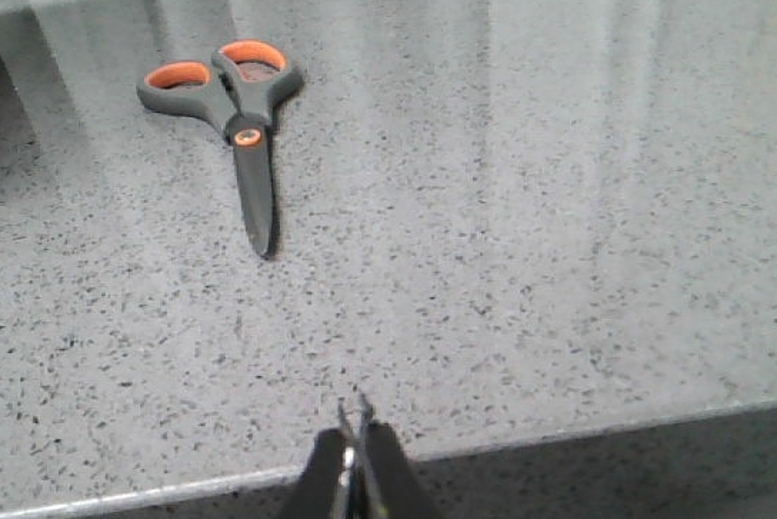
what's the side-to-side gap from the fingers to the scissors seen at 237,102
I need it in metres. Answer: 0.052 left
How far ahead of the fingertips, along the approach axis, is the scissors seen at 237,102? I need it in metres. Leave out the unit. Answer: 0.236
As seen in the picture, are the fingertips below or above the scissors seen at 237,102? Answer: below
